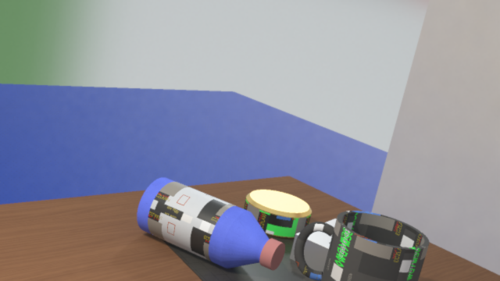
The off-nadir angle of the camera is 76°.
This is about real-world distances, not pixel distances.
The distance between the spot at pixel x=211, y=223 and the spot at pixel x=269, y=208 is 14 cm.
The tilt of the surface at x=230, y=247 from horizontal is 89°.
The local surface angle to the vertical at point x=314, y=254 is 0°.
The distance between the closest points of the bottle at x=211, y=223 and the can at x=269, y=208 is 8 cm.
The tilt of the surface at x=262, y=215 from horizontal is 90°.
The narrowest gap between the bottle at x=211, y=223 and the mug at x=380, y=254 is 1 cm.
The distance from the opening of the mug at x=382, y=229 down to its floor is 8 cm.
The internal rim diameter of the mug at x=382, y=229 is 8 cm.
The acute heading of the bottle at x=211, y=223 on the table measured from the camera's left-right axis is 30°.
